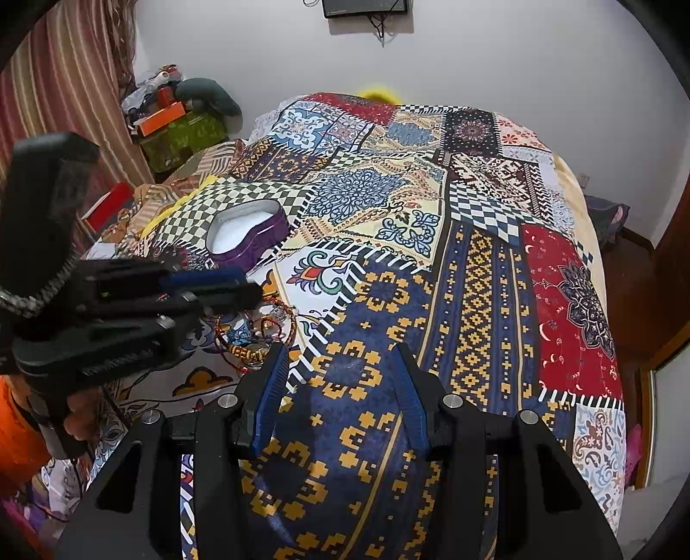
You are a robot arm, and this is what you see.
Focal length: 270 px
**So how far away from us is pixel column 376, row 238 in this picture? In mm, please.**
229 millimetres or so.

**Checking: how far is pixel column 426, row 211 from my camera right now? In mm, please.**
Depth: 242 millimetres.

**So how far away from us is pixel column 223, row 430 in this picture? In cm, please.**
It's roughly 6.4 centimetres from the lens.

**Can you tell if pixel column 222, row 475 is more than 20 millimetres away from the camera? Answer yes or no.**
Yes

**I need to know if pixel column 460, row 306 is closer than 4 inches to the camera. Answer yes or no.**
No

